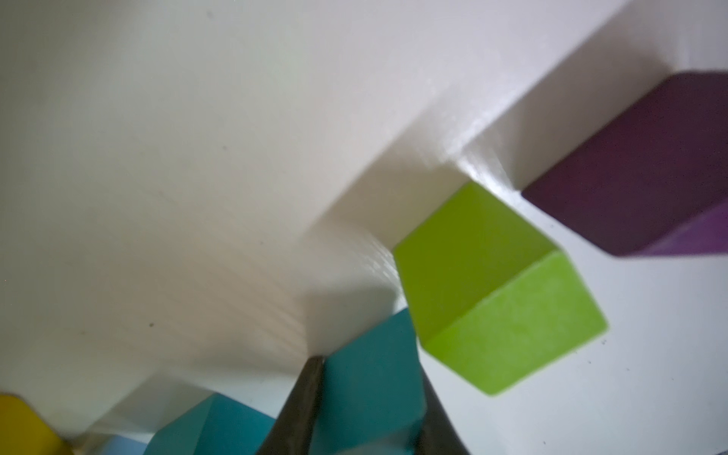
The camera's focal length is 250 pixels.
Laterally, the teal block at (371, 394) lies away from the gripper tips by 0.2 centimetres right.
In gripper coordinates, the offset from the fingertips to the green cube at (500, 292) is 2.4 centimetres right, 5.8 centimetres up and 2.7 centimetres back.
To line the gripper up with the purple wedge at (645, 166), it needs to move 5.6 centimetres right.
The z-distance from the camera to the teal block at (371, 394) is 7.1 centimetres.
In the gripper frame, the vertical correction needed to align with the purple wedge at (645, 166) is 7.5 centimetres up.
